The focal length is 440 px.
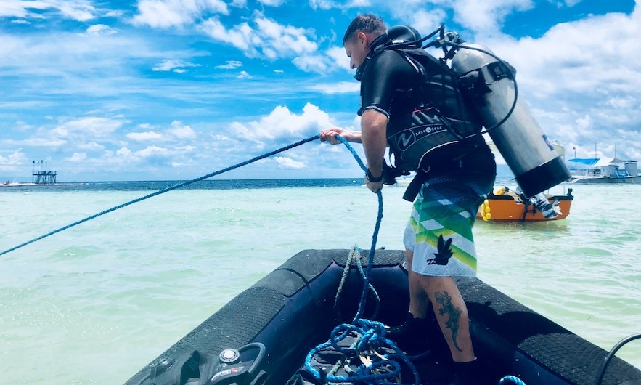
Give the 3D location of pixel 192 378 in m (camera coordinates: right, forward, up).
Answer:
(-0.54, 1.82, -0.78)

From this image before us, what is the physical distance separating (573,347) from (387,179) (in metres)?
1.14

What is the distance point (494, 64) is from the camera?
2180 millimetres

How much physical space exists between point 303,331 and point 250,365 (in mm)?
963

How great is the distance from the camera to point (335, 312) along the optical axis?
314 cm

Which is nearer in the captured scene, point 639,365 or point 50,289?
point 639,365

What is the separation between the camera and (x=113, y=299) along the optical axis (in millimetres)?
5789

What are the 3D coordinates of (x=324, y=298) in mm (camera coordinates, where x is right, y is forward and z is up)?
(24, 3039, -737)

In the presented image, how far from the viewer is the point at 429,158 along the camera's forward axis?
7.06 feet

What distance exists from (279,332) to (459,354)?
0.99 meters

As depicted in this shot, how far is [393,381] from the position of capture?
93.9 inches

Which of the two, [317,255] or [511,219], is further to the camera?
[511,219]

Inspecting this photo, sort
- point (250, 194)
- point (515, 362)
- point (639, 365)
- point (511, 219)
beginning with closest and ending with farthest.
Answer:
point (515, 362)
point (639, 365)
point (511, 219)
point (250, 194)

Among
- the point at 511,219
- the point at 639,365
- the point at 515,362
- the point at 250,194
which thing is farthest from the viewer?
the point at 250,194

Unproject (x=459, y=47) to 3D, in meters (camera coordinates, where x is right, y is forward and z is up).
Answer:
(0.72, 2.29, 0.75)

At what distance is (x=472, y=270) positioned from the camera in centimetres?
215

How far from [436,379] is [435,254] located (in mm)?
829

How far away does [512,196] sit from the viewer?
12.9 metres

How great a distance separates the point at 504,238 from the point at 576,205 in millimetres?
13698

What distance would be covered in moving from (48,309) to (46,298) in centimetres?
55

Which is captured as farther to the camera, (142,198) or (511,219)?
(511,219)

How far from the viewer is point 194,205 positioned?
2281 cm

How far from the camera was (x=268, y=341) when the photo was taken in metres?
2.40
